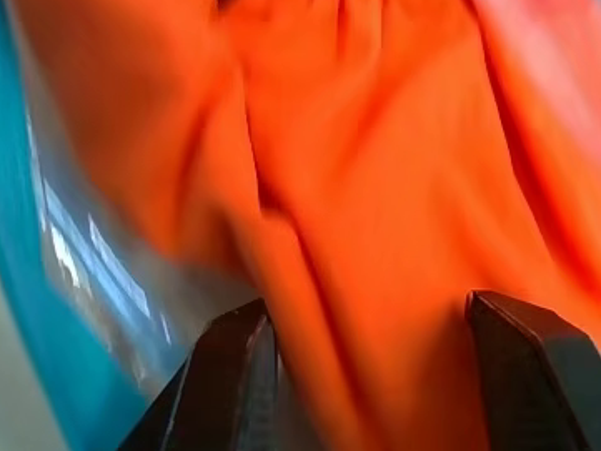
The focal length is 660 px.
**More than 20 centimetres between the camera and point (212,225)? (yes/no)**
No

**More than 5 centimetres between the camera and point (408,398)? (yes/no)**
Yes

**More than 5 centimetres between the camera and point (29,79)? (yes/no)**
Yes

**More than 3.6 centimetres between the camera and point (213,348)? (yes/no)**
Yes

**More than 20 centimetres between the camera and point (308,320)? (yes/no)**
No

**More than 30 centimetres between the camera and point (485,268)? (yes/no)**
No

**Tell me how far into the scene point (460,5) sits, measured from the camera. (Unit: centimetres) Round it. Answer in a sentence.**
Point (460,5) sits about 13 centimetres away.

